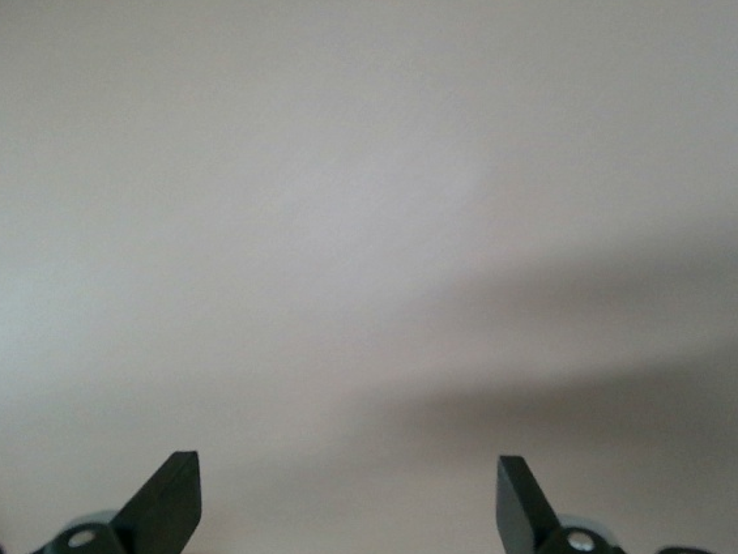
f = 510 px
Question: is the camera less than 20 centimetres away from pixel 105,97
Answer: nope

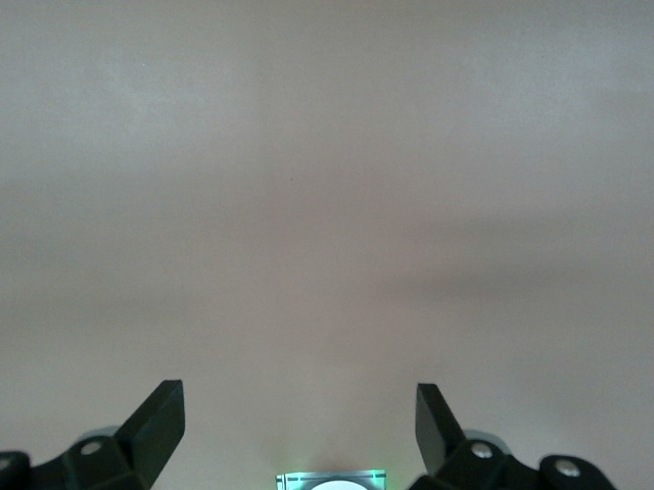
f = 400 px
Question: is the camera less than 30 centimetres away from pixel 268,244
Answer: nope

